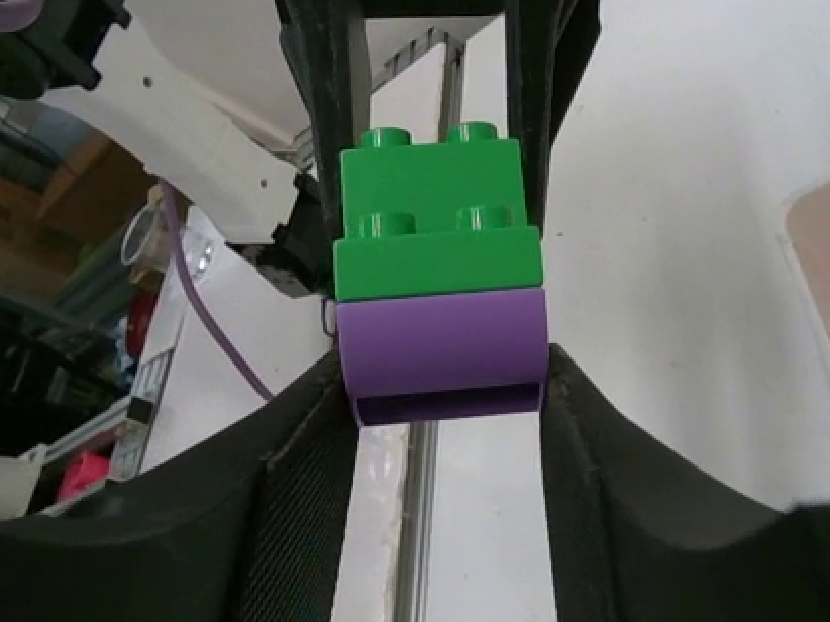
<question>If someone slid the lego near (437, 227) over to the purple brick near (465, 354), would it travel up or down in the frame?</question>
<answer>Down.</answer>
<question>From this view, does the lego near (437, 227) appear narrower than 70 mm? True or false?</question>
<answer>True.</answer>
